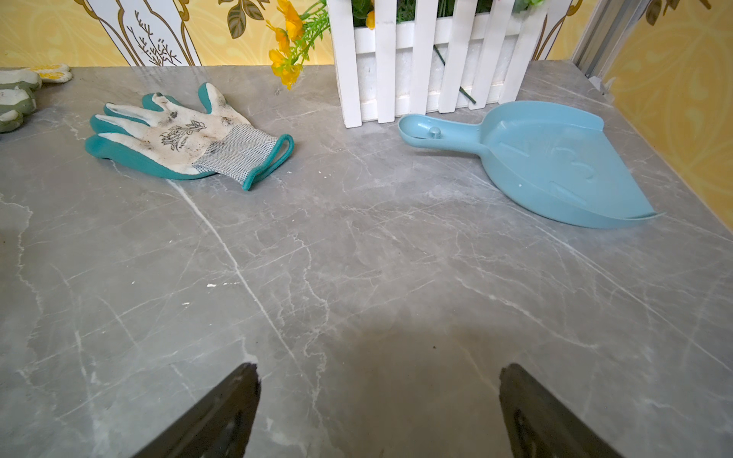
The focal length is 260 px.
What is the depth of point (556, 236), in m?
0.200
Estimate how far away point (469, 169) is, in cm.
24.7
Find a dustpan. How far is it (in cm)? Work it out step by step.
Pixel: (551, 159)
Edges: (417, 114), (640, 189)
Apparent span = √((640 − 417)² + (189 − 114)²) = 235 px
Real span ≈ 20.5 cm
Depth = focal length × real span / apparent span = 260 × 20.5 / 235 = 22.7 cm
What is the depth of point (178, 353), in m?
0.156
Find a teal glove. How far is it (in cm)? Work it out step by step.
Pixel: (166, 140)
Edges: (92, 116), (293, 146)
Apparent span = √((293 − 92)² + (146 − 116)²) = 203 px
Real span ≈ 21.4 cm
Depth = focal length × real span / apparent span = 260 × 21.4 / 203 = 27.4 cm
